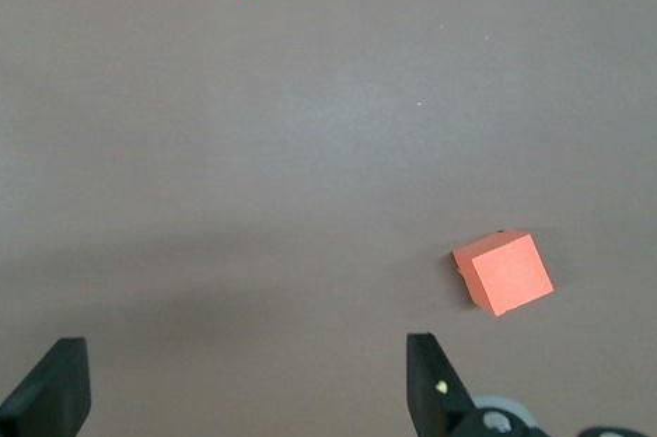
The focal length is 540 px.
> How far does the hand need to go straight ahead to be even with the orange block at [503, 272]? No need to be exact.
About 334 millimetres.
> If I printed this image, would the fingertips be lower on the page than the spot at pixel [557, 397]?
No.
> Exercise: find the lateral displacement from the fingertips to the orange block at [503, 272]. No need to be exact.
220 millimetres to the right.
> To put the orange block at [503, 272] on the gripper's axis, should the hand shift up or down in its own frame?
Down.
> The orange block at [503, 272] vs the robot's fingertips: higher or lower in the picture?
Higher.
